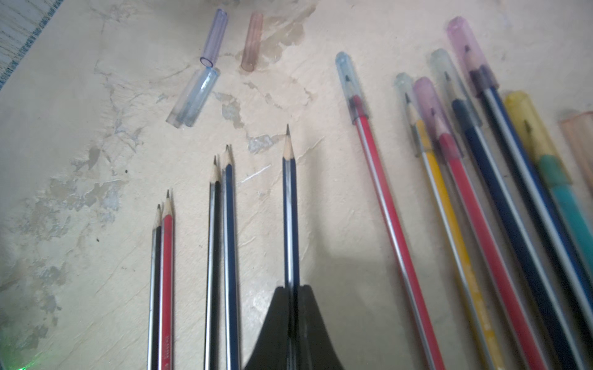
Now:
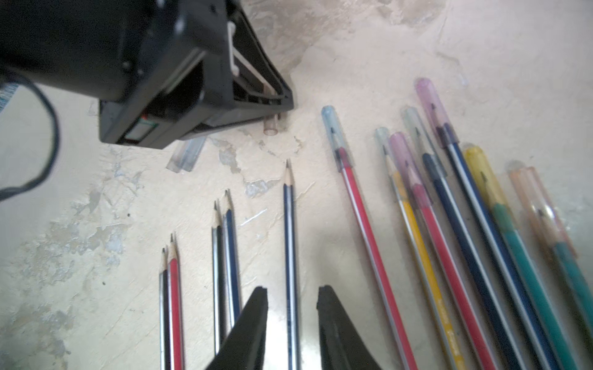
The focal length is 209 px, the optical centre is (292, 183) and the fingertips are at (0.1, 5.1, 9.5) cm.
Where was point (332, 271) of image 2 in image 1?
[340, 233]
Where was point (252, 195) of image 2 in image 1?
[255, 151]
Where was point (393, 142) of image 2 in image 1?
[417, 89]
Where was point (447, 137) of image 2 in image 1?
[484, 80]
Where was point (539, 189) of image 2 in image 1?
out of view
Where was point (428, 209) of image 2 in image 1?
[458, 162]
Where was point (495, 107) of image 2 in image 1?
[544, 49]
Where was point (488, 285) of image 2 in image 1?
[530, 249]
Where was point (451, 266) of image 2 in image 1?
[484, 227]
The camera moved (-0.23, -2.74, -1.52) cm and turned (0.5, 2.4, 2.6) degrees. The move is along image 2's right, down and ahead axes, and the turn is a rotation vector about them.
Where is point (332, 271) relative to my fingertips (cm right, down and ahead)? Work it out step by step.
Same point in image 1: (340, 233)
Lens distortion: small, but non-square pixels can throw off triangulation
Depth: about 13.6 cm
Right of the camera: about 2.6 cm
Down from the camera: about 5.3 cm
Offset = (right, down, depth) - fingertips = (2.6, 5.3, 13.6) - (0.1, 5.1, 9.5) = (2.5, 0.2, 4.1) cm
Between the fingers? no
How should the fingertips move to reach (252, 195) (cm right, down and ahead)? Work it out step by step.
Same point in image 1: (255, 151)
Lens distortion: small
With the camera's turn undone = (255, 151) rotated by (-0.5, -2.4, -2.6) degrees = (245, 155)
Shift in y = 155 - 195 = -40 px
Pixels from centre = 155 - 183 = -28 px
Depth = (focal length * move down - pixels from centre * move ahead) / shift = (209 * (-2.74) - (-28) * (-1.52)) / (-40) = (-572.66 - 42.56) / (-40) = -615.22 / (-40) = 15.4 cm
Right of the camera = (x - centre x) * depth / focal length = (252 - 292) * 15.4 / 209 = -2.9 cm
Down from the camera = (y - centre y) * depth / focal length = (195 - 183) * 15.4 / 209 = 0.9 cm
Offset = (right, down, depth) - fingertips = (-2.9, 0.9, 15.4) - (0.1, 5.1, 9.5) = (-3.0, -4.2, 5.9) cm
Between the fingers? no
